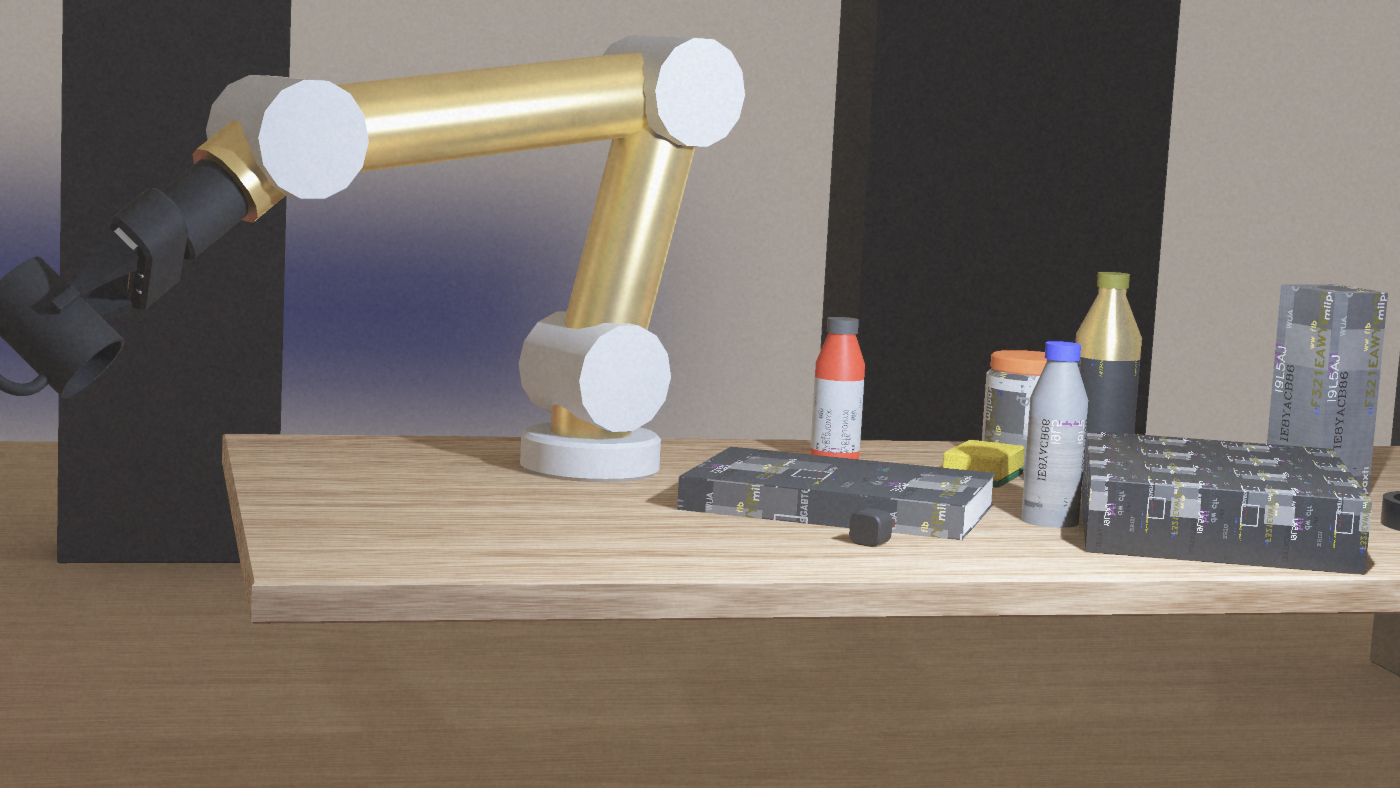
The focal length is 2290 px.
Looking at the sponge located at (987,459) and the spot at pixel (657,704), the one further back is the spot at pixel (657,704).
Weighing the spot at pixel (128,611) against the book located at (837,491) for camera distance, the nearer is the book located at (837,491).
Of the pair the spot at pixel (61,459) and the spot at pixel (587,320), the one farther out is the spot at pixel (61,459).
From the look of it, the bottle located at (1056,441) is 6.4 ft from the camera.
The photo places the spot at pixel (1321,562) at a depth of 6.0 ft.
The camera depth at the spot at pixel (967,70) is 16.1 ft.
